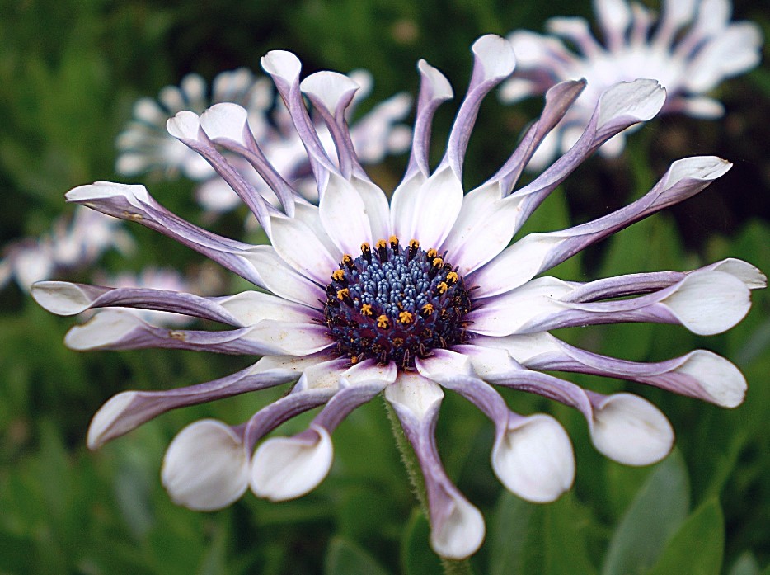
Operator: In this picture, how far from the camera is the flower head located at (409,303)?
Robot: Its depth is about 117 millimeters.
Operator: Width of the flower center disc located at (396,304) please.
Robot: I'd say 14 millimeters.
Operator: How long does the purple-tinged petal located at (589,233) measure from end to end?
Robot: I'd say 25 millimeters.
Operator: What is the longest dimension of the flower head located at (409,303)?
Robot: 63 millimeters or so.
